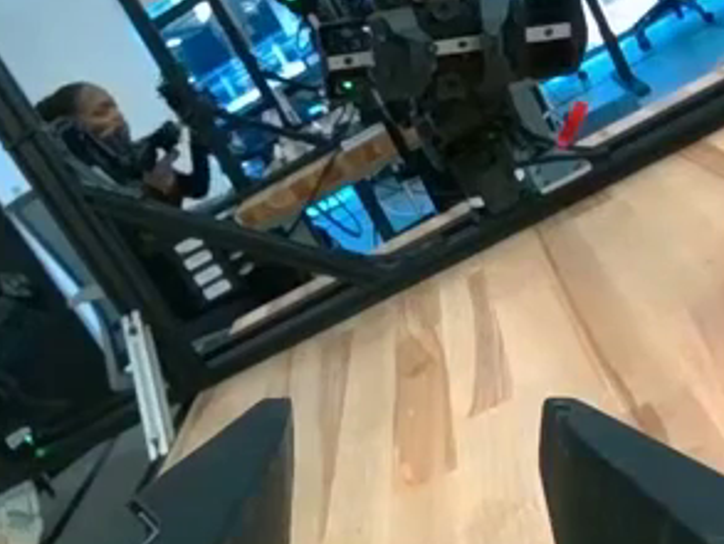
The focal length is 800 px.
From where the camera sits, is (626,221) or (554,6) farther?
(626,221)

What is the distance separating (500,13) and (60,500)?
2.040 ft

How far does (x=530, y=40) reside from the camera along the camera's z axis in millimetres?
572

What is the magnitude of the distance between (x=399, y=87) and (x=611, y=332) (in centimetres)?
22.0

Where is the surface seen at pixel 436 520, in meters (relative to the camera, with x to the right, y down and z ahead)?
(0.040, 0.133, 0.425)

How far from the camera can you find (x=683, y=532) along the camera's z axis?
0.237 ft

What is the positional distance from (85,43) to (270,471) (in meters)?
2.722

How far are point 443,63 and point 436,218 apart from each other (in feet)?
0.907

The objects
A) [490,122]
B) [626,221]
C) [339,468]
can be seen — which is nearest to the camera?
[339,468]

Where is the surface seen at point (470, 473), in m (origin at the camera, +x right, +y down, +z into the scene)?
(0.061, 0.113, 0.447)

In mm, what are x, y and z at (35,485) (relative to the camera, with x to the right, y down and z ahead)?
(-362, 237, 876)

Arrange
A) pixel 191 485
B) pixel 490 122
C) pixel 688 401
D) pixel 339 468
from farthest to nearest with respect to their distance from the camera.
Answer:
pixel 490 122 → pixel 339 468 → pixel 688 401 → pixel 191 485

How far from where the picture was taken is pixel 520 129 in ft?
2.485

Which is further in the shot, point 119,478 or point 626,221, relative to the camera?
point 119,478

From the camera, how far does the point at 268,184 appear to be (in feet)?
5.958

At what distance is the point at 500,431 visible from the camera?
1.546 ft

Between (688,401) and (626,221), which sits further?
(626,221)

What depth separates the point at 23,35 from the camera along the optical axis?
8.365 ft

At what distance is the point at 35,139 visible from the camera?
0.730 meters

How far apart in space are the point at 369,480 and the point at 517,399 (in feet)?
0.346

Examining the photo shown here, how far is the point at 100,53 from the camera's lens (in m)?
2.565

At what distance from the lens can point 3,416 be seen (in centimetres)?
86.3

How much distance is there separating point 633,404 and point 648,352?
4.9 cm
